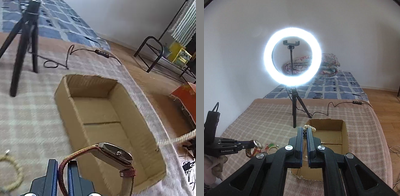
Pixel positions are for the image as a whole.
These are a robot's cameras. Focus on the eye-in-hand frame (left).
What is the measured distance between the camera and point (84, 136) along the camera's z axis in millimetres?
261

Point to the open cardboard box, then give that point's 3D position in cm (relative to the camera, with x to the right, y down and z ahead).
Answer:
(104, 125), at (1.5, 6.3, 38.4)

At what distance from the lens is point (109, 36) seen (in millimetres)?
2034

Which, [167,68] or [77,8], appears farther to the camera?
[167,68]

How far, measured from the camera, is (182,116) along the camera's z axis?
1.677m

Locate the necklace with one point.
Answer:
(193,131)

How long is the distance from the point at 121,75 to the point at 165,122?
88.3 centimetres

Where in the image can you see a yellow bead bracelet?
[9,171]

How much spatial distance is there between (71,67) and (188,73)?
99.62 inches

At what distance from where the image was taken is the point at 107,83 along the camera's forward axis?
426 mm

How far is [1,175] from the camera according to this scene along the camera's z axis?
198 mm

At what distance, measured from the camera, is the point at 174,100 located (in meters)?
1.739

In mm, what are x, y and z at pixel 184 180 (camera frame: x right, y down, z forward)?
(285, 237, 426)

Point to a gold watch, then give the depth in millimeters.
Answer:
(113, 153), 117 millimeters

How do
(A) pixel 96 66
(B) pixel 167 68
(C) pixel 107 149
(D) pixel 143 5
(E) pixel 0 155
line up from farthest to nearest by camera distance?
(B) pixel 167 68 > (D) pixel 143 5 > (A) pixel 96 66 > (E) pixel 0 155 > (C) pixel 107 149

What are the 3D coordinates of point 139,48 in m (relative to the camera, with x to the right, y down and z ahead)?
(0.555, -0.646, 2.078)

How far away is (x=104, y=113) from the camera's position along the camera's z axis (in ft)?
1.340

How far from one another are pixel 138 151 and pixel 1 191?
11.91 inches

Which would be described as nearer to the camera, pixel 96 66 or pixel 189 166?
pixel 96 66

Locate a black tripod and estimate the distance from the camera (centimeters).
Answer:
(22, 41), 29.0 centimeters

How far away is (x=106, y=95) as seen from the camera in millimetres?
454

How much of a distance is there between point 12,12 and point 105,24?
1.365 meters
